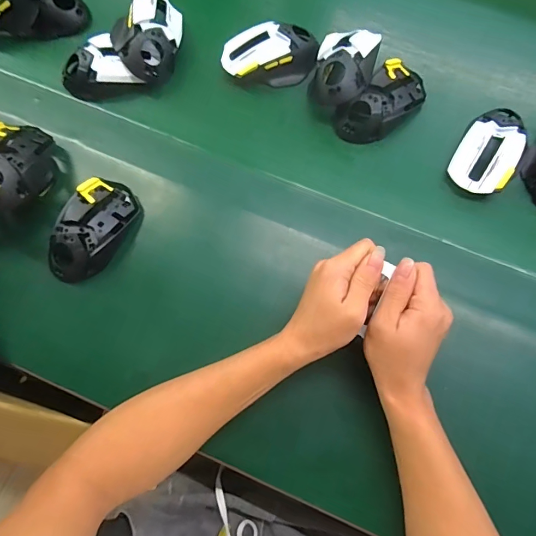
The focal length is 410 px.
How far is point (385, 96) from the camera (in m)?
0.462
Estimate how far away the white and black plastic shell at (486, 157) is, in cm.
46.1
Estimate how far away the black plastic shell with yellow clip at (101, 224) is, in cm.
44.6
